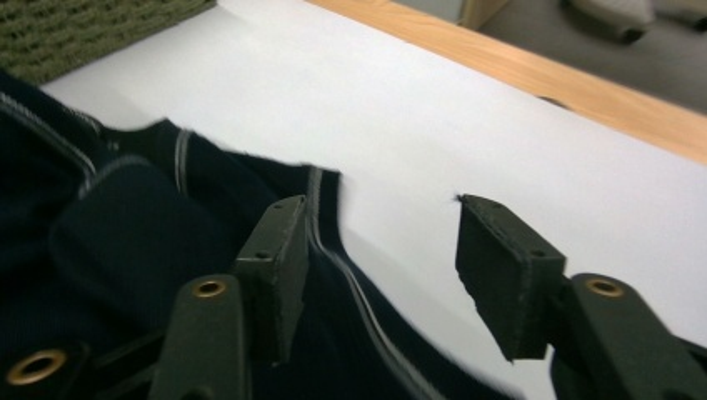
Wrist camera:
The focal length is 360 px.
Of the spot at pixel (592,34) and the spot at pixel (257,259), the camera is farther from the spot at pixel (592,34).
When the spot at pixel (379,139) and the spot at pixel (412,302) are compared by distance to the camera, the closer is the spot at pixel (412,302).
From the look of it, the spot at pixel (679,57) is 54.1 inches from the camera.
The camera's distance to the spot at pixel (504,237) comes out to 3.2 inches.
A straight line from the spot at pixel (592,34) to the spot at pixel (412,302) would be 68.8 inches long.
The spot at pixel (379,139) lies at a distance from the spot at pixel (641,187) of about 7.5 inches.
